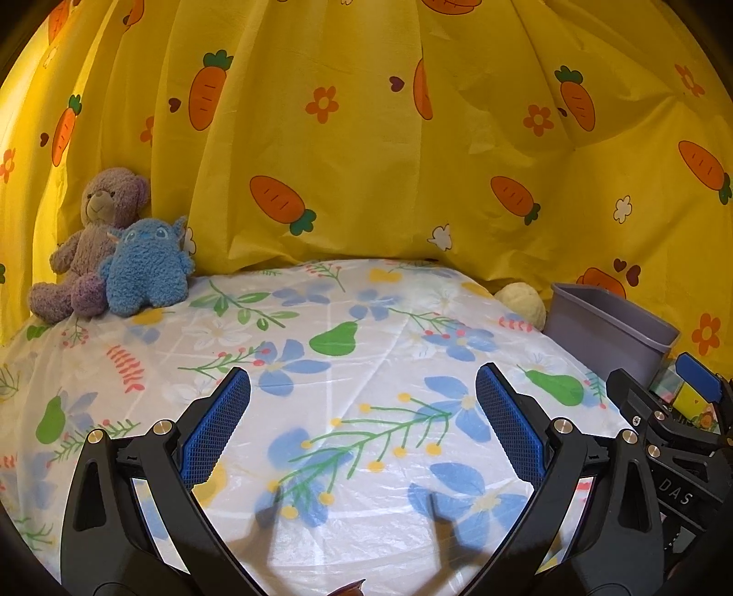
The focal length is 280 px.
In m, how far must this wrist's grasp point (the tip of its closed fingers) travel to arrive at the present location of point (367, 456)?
0.116

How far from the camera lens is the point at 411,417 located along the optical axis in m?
0.236

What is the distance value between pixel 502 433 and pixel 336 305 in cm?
37.8

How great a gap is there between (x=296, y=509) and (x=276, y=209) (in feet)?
1.764

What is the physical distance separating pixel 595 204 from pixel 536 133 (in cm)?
22.9

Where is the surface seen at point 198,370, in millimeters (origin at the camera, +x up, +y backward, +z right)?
(-90, -274, -191)

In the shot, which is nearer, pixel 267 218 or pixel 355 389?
pixel 355 389

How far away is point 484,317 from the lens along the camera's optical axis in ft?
1.360

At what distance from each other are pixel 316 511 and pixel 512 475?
15.5cm

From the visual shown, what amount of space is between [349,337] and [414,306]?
13.3 cm

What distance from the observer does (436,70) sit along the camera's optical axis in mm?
446

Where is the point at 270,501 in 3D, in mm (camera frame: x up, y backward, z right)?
(-147, -147, -65)

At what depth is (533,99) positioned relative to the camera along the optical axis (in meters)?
0.440

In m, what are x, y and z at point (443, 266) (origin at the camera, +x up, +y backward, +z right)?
(0.058, -0.605, 0.181)

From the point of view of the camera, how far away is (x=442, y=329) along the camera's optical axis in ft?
1.267

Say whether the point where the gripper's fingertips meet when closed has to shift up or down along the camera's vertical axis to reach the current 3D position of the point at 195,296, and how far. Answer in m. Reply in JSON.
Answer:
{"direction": "up", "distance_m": 0.026}

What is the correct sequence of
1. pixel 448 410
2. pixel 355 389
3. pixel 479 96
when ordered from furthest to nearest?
1. pixel 479 96
2. pixel 355 389
3. pixel 448 410

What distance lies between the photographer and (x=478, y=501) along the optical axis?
0.150 meters

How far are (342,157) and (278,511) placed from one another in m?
0.541

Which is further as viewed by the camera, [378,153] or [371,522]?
[378,153]

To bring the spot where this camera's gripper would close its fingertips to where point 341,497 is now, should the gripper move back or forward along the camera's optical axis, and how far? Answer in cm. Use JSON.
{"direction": "forward", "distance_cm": 2.8}

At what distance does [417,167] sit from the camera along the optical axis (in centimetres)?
46.2

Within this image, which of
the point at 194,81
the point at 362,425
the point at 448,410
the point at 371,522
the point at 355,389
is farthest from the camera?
the point at 194,81

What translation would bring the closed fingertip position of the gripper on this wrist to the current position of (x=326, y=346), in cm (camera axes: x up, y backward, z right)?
(-3.3, -21.1, -4.5)

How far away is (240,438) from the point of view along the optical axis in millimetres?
198

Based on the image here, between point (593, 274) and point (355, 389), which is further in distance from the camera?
point (593, 274)

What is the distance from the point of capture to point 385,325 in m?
0.392
